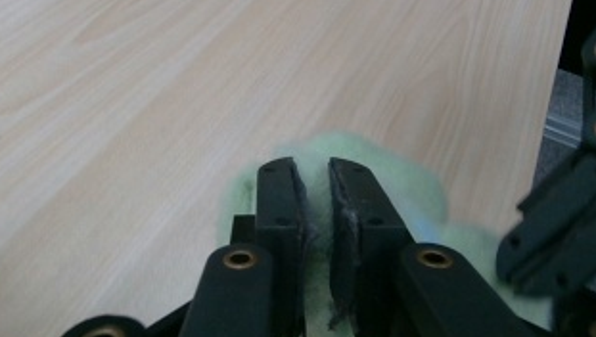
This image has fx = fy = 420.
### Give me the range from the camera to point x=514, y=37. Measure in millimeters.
Along the camera's viewing axis, point x=514, y=37 is 278 mm out.

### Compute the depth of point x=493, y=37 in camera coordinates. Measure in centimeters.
The estimated depth of point x=493, y=37 from the camera is 27.6 cm.

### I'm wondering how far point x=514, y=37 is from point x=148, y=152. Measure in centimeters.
The distance separating point x=148, y=152 and point x=514, y=37 is roughly 24.2 cm.

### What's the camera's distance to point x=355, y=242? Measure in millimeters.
From where the picture was taken, point x=355, y=242 is about 81 mm away.

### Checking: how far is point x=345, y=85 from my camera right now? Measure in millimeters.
The z-distance from the camera to point x=345, y=85 is 238 mm.

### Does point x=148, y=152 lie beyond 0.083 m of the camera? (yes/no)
Yes.

